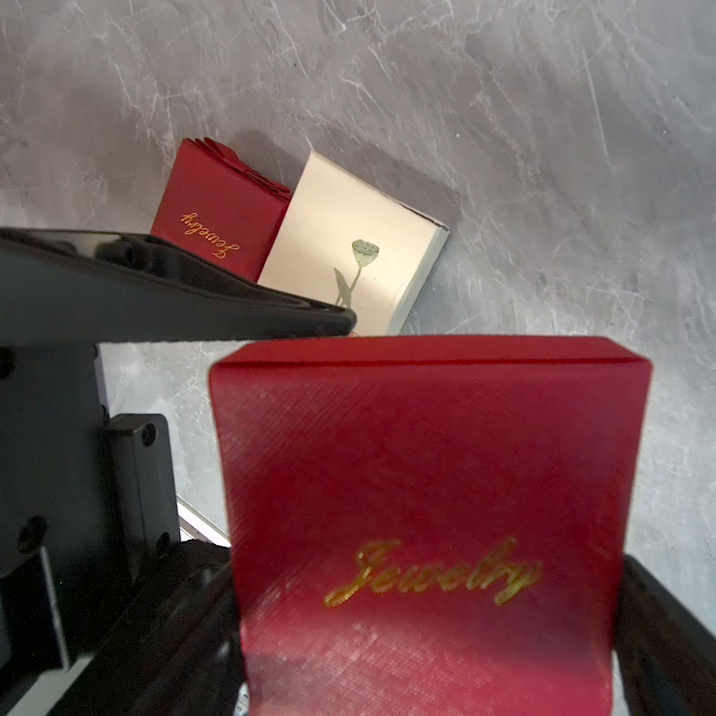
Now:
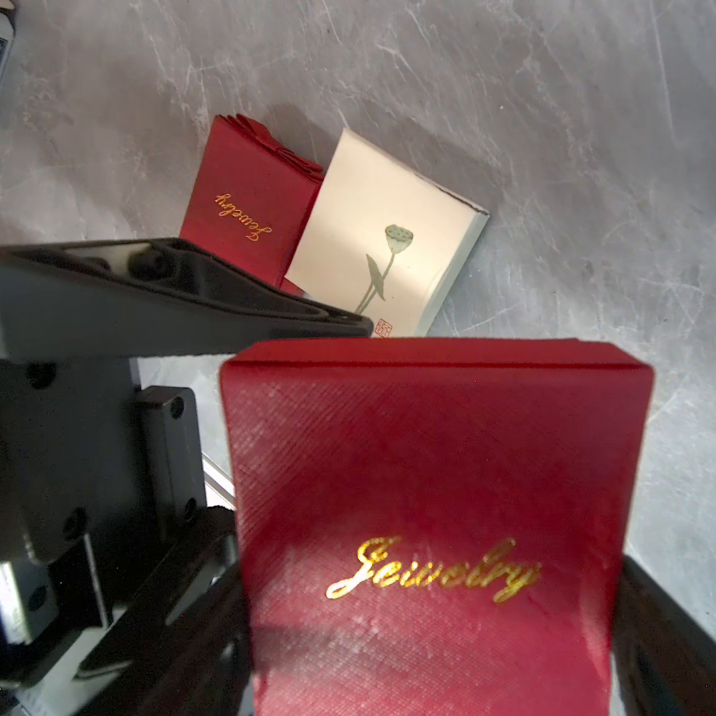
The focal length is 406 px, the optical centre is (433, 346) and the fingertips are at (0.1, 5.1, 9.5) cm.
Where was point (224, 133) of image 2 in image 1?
[192, 155]
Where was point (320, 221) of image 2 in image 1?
[288, 238]
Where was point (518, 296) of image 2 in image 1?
[479, 307]
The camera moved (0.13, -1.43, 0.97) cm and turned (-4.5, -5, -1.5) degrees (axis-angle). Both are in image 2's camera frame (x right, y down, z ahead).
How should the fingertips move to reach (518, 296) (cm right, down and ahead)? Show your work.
In image 1: (479, 307)
Lens distortion: small
Without the rotation = (479, 307) rotated by (4.5, 5, 1.5) degrees = (518, 275)
Shift in y = 275 - 296 = -21 px
Pixels from centre = 275 - 346 = -71 px
Depth = (focal length × move down - pixels from centre × move ahead) / shift = (406 × (-1.43) - (-71) × 0.97) / (-21) = (-580.58 - (-68.87)) / (-21) = -511.71 / (-21) = 24.4 cm
Right of the camera ≈ 5.2 cm
Down from the camera ≈ -2.8 cm
From the fingertips = (right, down, depth) - fingertips = (5.2, -2.8, 24.4) - (0.1, 5.1, 9.5) = (5.1, -7.9, 14.9) cm
Is that point where the fingertips would close? no
